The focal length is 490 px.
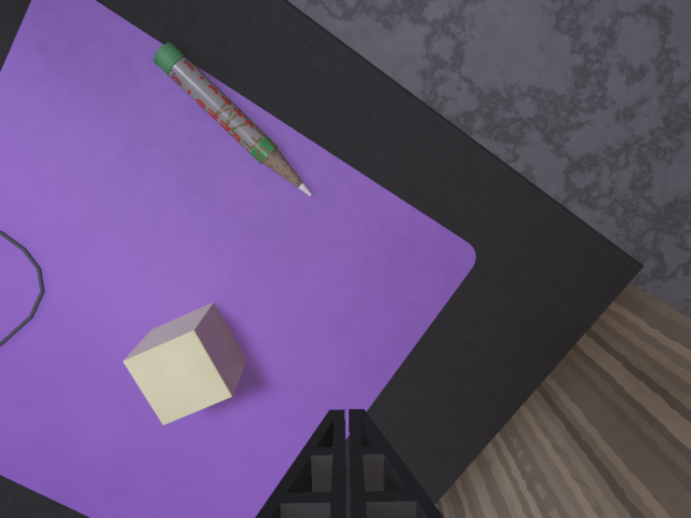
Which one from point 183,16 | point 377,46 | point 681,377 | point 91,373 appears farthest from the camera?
point 377,46

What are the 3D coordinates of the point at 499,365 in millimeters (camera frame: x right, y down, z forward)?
(129, 89, 413)

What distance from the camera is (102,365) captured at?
1.341 ft

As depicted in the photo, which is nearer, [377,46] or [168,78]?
[168,78]

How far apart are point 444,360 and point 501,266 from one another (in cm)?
9.2

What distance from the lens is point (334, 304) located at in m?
0.397

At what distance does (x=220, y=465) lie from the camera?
43.6 cm

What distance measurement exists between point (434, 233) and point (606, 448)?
0.457 metres

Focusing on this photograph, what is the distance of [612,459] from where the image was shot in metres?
0.621

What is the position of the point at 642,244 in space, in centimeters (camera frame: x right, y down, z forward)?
(75.9, -3.7, 125.6)

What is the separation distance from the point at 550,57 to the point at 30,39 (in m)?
1.097

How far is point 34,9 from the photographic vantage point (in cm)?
33.7

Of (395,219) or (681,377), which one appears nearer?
(395,219)

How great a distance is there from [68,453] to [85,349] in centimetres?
10.4

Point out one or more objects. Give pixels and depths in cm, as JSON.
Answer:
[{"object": "block", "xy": [187, 364], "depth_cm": 34.7}, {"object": "marker", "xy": [225, 111], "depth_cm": 33.9}]

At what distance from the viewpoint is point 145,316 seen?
39.8 centimetres

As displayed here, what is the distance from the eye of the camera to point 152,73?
0.349 metres

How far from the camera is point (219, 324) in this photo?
0.387m
